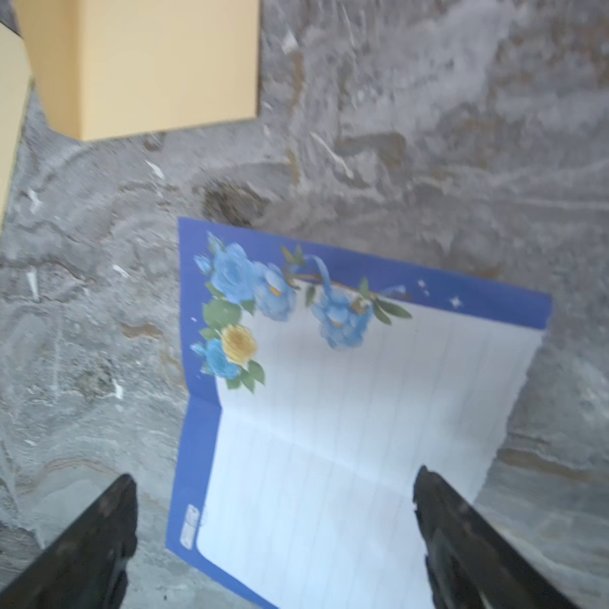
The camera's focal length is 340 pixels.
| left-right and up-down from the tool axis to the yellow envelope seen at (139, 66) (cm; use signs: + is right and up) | (-7.4, 11.0) |
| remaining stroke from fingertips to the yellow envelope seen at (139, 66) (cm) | 14.3 |
